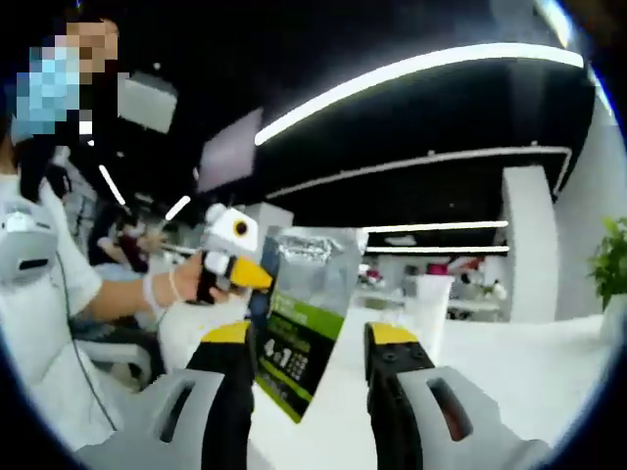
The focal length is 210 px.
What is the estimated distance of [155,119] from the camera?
6.436 ft

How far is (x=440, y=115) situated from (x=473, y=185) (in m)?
1.662

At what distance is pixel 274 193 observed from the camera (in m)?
4.762

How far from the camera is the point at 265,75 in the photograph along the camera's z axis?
5.802 ft

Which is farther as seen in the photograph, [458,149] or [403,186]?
[403,186]

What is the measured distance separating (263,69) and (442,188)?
10.915 ft

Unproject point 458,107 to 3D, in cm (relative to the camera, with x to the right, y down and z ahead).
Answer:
(160.7, -140.0, 153.9)

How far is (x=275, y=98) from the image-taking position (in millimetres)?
2104

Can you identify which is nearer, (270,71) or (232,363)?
(232,363)

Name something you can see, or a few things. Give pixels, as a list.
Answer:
- sachet [299, 318]

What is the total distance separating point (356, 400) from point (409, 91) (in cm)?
244.6

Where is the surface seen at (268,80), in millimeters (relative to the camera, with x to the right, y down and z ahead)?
(-482, -1728, 1839)

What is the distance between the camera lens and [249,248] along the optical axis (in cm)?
29.9

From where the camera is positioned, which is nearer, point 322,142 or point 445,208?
point 322,142

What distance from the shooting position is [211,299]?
10.05 inches

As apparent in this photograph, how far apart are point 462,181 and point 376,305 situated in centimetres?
258.4

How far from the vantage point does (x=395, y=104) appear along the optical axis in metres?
1.887

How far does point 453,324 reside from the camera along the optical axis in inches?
29.82
